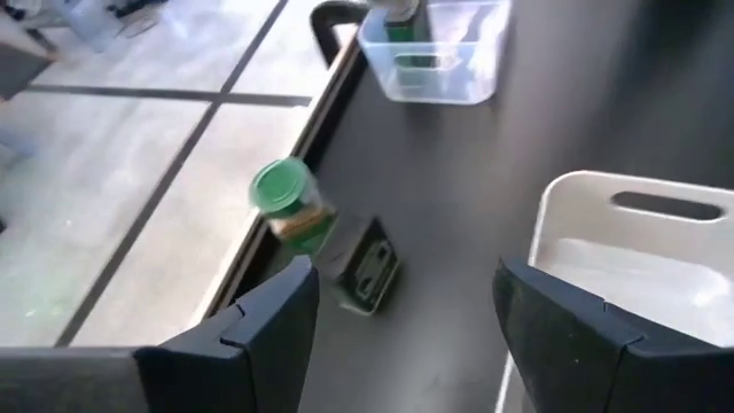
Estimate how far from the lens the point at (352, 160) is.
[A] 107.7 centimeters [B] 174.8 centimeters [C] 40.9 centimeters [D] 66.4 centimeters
C
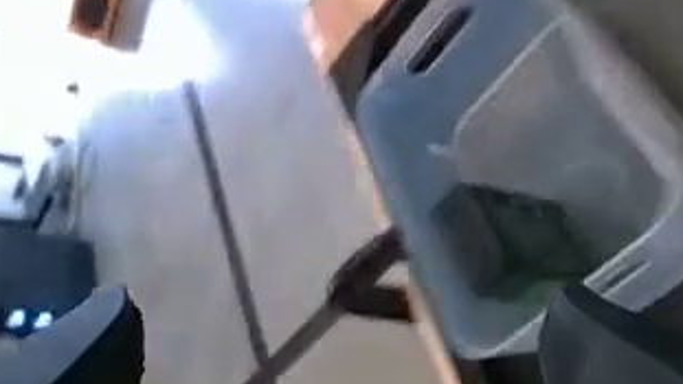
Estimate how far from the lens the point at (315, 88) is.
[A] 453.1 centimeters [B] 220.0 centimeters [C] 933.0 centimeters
B
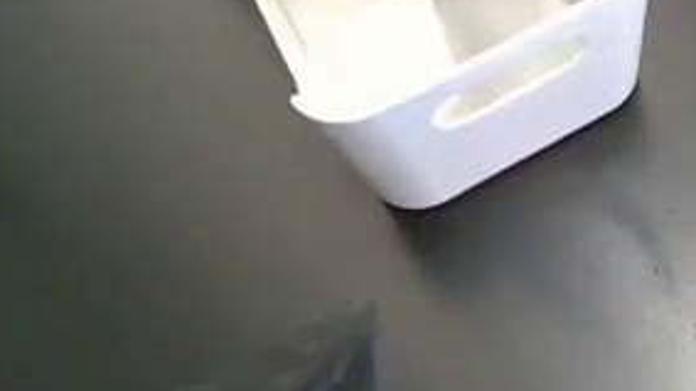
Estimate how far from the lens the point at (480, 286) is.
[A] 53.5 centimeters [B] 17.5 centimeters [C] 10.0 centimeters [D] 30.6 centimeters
D
